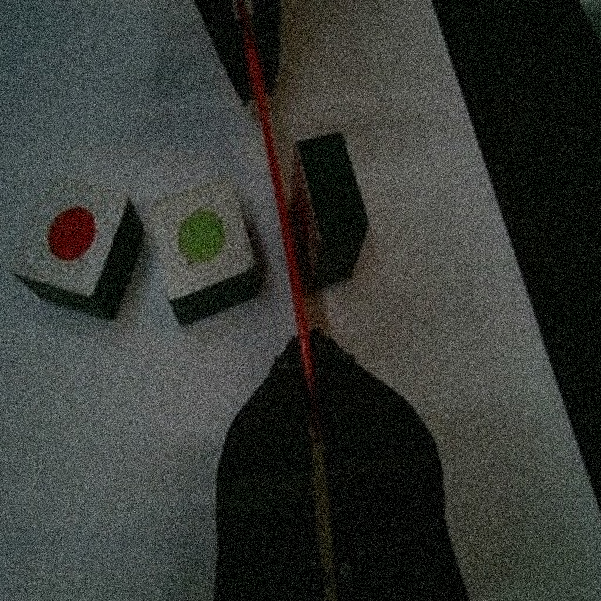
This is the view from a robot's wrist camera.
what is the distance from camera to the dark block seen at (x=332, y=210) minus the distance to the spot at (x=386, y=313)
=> -0.028 m.
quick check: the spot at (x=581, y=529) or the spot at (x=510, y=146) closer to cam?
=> The spot at (x=581, y=529).
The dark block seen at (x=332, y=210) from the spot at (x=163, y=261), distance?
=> 0.065 m.
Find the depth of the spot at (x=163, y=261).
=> 0.136 m.
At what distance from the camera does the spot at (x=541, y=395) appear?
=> 0.151 m.
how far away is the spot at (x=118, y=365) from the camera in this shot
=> 0.144 m.
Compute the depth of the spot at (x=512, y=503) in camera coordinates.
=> 0.139 m.
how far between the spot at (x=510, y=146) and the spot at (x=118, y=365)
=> 0.199 m.
